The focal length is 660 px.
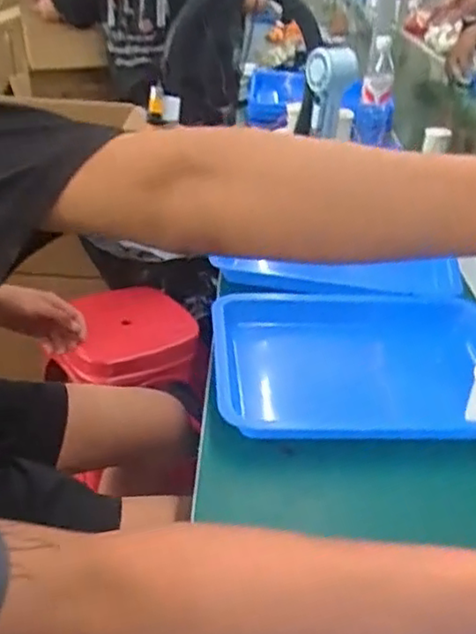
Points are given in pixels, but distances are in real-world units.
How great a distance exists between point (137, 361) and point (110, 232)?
0.880 m

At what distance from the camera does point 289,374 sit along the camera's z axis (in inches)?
33.36

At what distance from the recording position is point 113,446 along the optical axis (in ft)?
3.106

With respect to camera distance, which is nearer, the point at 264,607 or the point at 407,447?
the point at 264,607

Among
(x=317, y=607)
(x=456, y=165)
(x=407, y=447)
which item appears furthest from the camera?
(x=407, y=447)

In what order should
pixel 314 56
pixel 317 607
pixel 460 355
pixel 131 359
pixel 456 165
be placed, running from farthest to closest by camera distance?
pixel 131 359
pixel 314 56
pixel 460 355
pixel 456 165
pixel 317 607

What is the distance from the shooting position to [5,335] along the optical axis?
0.963m

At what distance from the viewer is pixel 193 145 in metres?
0.417

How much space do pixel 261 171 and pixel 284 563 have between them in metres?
0.240

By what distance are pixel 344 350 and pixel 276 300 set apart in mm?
110

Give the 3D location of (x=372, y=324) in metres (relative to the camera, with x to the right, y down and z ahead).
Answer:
(0.167, 0.010, 0.821)

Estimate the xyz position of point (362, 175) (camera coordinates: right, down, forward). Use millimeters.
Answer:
(75, -84, 406)

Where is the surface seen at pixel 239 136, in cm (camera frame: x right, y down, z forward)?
(0.1, -11.1, 42.1)

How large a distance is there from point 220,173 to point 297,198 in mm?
51

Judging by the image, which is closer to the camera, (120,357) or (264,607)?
(264,607)

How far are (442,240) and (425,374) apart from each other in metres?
0.459

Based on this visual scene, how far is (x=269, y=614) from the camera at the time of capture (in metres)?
0.293

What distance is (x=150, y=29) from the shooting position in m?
2.273

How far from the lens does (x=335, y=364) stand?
839mm

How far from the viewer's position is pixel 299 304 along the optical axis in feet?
2.666

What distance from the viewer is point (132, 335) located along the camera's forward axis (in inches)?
55.81

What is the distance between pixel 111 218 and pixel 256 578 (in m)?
0.258
